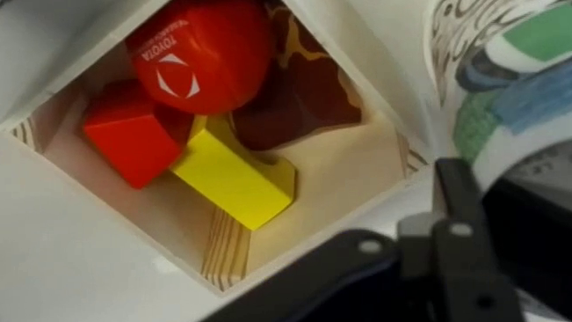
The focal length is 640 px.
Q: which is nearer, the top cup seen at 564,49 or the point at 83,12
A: the top cup seen at 564,49
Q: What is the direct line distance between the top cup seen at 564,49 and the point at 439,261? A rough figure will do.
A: 7 cm
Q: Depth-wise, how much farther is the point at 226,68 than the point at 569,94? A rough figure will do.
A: 13 cm
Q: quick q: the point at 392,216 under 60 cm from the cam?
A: yes
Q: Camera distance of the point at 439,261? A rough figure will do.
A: 11 cm
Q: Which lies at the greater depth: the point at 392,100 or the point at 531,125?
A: the point at 392,100
